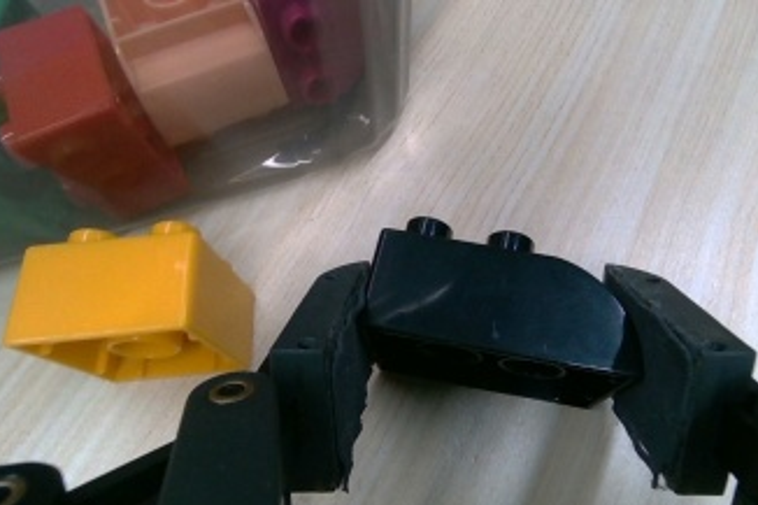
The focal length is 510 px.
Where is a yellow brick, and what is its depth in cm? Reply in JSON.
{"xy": [131, 303], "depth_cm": 8.9}
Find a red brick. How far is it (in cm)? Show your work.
Position in the image: (80, 115)
Endpoints: (19, 158), (129, 88)
Size in pixels = sqrt((129 - 19)**2 + (158 - 88)**2) = 130 px
Physical size ~ 2.5 cm
Depth = focal length * physical size / size in pixels = 510 * 2.5 / 130 = 9.8 cm
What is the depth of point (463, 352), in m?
0.083
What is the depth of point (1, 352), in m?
0.117
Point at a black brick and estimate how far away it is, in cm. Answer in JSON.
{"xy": [496, 313], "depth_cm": 8.5}
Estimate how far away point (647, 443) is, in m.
0.080
